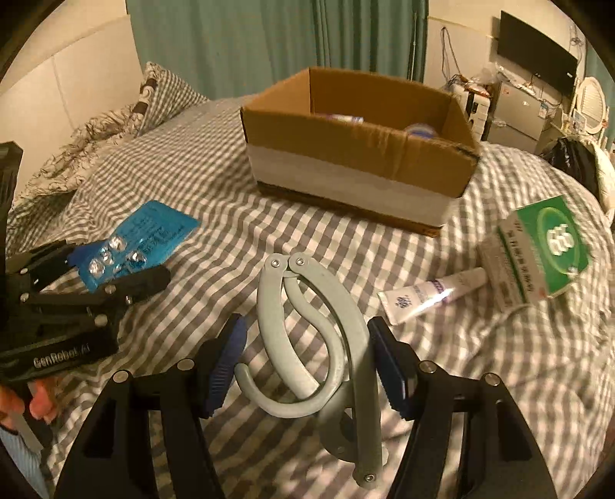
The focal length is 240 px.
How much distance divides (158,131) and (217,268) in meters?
0.51

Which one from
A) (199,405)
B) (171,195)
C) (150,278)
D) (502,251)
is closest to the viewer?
(199,405)

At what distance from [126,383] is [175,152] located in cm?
46.1

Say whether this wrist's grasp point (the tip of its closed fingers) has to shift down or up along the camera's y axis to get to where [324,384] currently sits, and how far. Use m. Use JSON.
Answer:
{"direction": "down", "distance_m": 0.021}

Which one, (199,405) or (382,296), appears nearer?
(199,405)

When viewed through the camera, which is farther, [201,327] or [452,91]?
[452,91]

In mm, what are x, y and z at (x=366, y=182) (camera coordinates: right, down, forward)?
(52, -68, 200)

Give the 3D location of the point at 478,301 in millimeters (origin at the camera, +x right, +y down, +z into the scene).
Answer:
(164, 42, 183)

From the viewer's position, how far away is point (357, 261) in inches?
8.49

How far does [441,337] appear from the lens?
0.17 meters

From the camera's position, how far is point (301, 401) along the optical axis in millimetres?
95

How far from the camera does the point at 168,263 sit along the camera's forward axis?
240mm

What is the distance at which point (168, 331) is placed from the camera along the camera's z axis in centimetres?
18.2

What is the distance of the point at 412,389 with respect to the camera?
0.219ft

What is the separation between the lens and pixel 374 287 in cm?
20.1

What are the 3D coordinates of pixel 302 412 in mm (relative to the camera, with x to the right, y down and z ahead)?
(-3, 70, 91)

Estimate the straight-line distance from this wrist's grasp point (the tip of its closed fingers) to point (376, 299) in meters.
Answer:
0.09

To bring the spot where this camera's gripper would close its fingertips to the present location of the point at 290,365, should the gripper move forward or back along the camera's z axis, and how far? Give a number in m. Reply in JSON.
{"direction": "back", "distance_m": 0.029}

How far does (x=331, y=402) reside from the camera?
0.309 feet

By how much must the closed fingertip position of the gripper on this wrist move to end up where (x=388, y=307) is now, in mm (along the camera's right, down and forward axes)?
(67, 5, 60)

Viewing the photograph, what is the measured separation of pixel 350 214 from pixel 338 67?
212.7cm

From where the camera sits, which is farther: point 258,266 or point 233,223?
point 233,223

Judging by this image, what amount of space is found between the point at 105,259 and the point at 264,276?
0.13 m

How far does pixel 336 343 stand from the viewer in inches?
4.16

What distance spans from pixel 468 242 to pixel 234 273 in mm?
251

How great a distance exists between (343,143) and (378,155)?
3.0cm

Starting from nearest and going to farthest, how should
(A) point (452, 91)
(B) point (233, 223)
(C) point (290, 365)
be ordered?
(C) point (290, 365)
(B) point (233, 223)
(A) point (452, 91)
